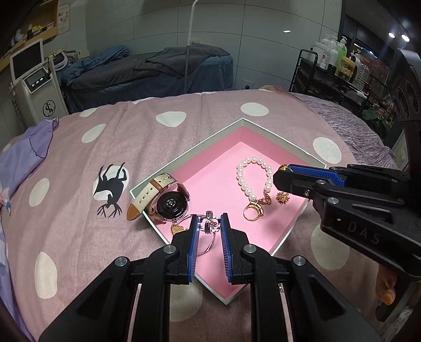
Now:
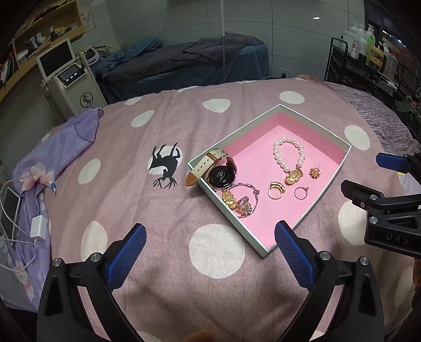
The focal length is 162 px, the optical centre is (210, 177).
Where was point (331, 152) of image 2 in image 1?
hidden
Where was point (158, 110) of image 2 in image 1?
[109, 124]
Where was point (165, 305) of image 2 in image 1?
out of view
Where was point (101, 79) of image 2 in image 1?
[66, 87]
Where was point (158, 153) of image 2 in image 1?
[104, 174]
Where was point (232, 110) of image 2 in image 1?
[188, 124]
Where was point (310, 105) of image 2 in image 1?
[274, 117]
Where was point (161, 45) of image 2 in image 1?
[127, 54]
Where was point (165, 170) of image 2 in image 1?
[110, 195]
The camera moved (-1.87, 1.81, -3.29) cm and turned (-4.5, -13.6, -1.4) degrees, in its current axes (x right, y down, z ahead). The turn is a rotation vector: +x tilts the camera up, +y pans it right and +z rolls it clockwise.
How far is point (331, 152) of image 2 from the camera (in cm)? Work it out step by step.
Match in image 1: hidden, so can't triangulate
Depth ≈ 20.8 cm
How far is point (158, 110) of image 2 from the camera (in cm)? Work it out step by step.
Match in image 1: (109, 124)
Lens distortion: too large to triangulate
Depth ≈ 37.8 cm
